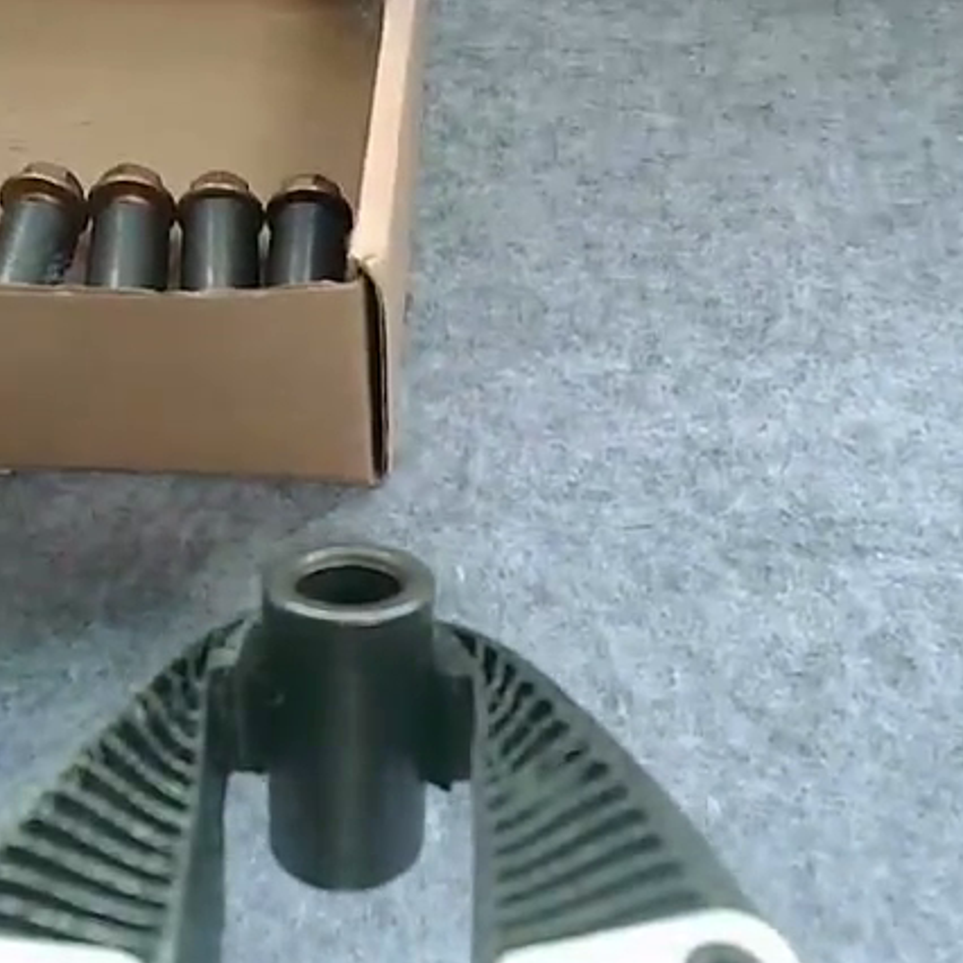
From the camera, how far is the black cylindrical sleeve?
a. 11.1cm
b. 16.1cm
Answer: a
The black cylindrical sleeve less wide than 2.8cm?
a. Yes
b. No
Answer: a
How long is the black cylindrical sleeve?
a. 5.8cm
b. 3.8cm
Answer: b
